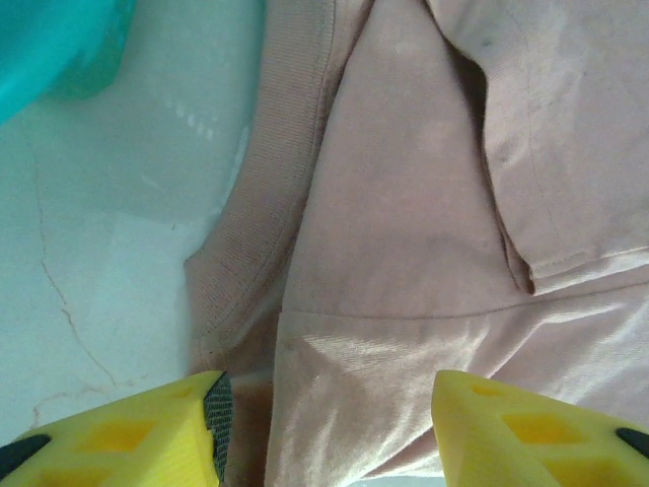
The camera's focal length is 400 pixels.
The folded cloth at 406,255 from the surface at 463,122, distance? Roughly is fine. ~6 centimetres
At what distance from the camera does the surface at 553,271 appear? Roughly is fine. ~16 centimetres
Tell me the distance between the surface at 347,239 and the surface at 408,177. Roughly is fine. ~3 centimetres
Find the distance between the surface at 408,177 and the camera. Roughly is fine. ~15 centimetres
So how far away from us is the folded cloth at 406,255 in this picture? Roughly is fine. ~15 centimetres
